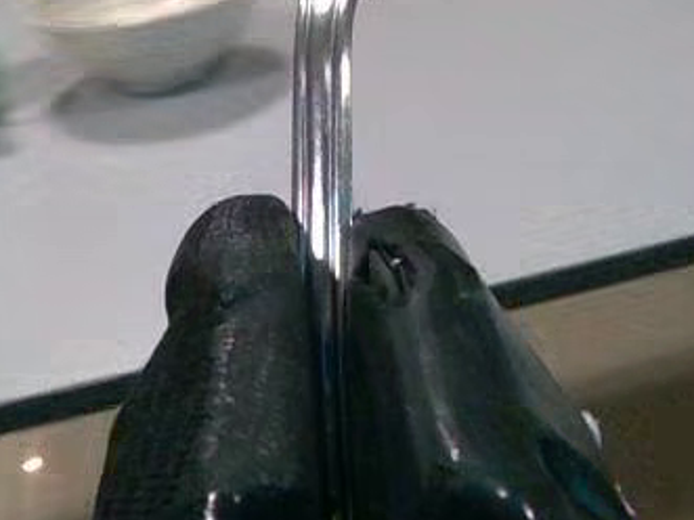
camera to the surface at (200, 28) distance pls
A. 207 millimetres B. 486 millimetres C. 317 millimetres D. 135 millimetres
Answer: B
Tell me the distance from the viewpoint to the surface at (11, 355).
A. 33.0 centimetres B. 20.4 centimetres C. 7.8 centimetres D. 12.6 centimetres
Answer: A
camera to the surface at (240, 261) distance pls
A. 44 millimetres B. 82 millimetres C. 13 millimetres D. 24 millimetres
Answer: B
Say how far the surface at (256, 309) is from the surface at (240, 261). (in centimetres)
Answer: 0.9 centimetres
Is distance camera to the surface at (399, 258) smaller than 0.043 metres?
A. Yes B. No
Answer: B
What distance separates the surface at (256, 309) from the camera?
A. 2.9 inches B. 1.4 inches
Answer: A
